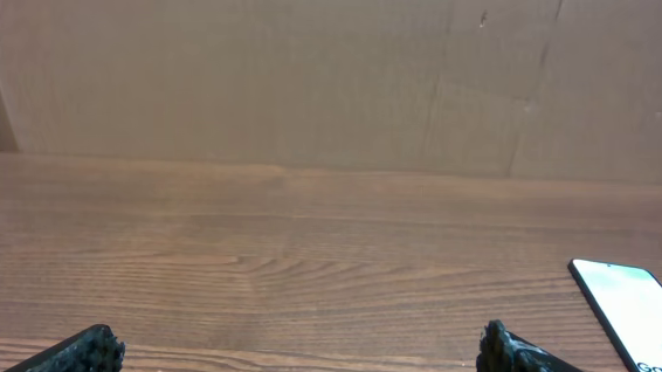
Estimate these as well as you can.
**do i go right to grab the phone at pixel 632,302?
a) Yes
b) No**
a

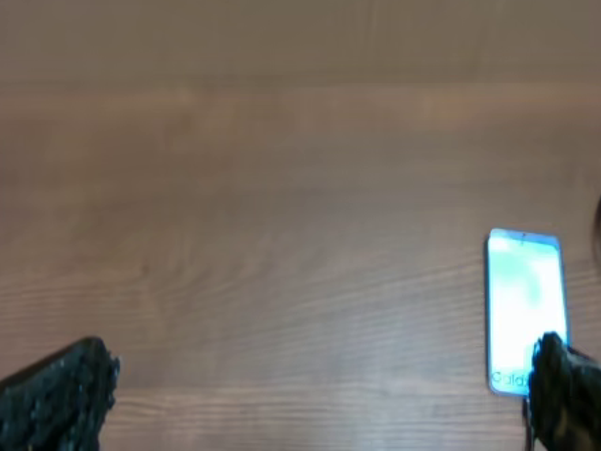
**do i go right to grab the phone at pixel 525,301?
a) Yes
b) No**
a

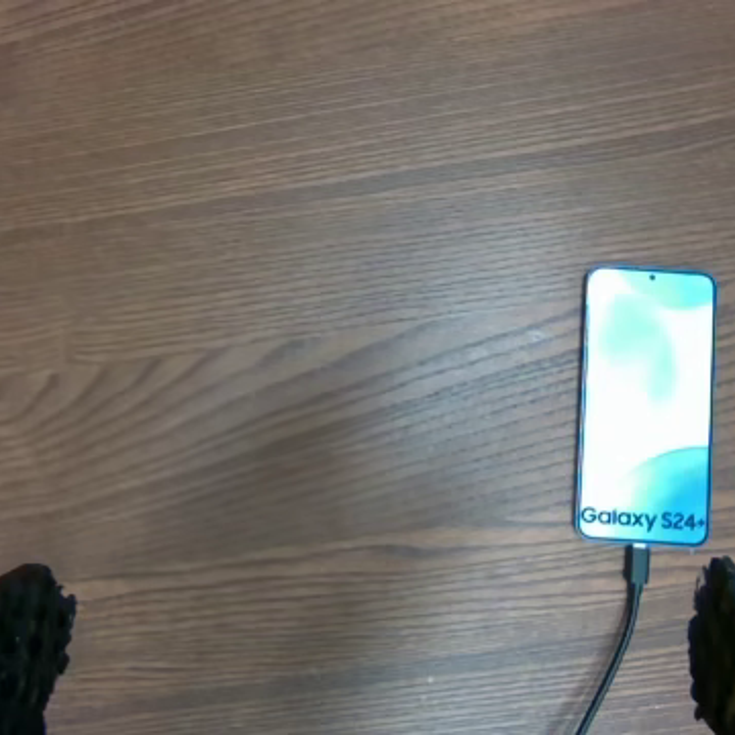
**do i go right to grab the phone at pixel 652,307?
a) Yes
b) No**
a

